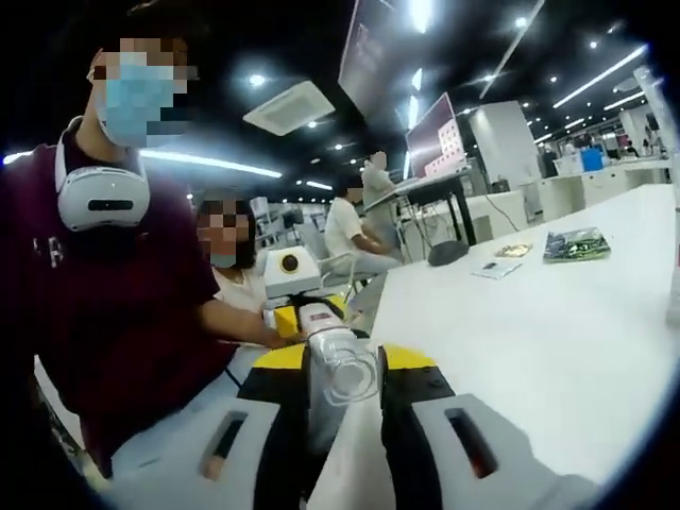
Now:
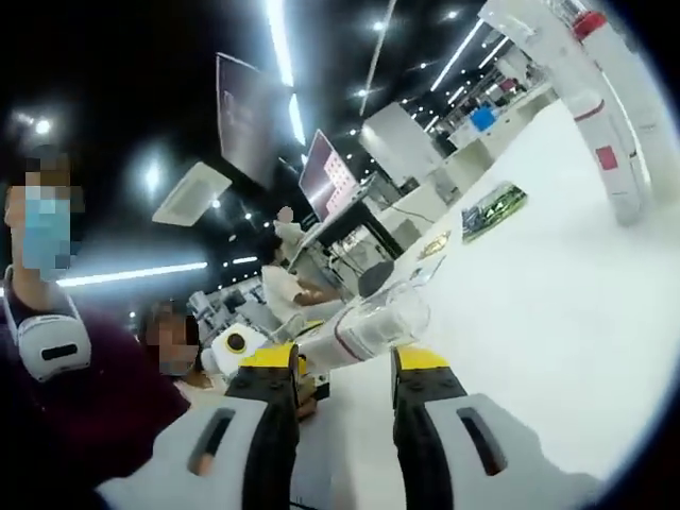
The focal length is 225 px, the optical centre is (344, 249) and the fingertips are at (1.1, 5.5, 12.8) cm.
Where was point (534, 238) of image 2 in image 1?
[602, 290]
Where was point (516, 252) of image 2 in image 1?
[584, 293]
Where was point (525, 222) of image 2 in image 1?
[599, 273]
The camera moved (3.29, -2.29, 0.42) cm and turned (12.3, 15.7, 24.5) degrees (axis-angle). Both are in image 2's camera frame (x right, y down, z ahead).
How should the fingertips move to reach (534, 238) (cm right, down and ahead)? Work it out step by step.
Same point in image 1: (602, 290)
Lens distortion: too large to triangulate
Depth ≈ 16.7 cm
Right of the camera ≈ 19.3 cm
Down from the camera ≈ -1.1 cm
From the fingertips = (right, down, depth) - fingertips = (19.3, -1.1, 16.7) - (1.1, 5.5, 12.8) = (18.2, -6.6, 3.9) cm
If I closed now, would that point be between the fingertips? no
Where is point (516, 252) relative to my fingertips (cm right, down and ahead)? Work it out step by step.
Same point in image 1: (584, 293)
Lens distortion: too large to triangulate
Depth ≈ 18.0 cm
Right of the camera ≈ 17.6 cm
Down from the camera ≈ 0.3 cm
From the fingertips = (right, down, depth) - fingertips = (17.6, 0.3, 18.0) - (1.1, 5.5, 12.8) = (16.5, -5.2, 5.2) cm
If I closed now, would that point be between the fingertips? no
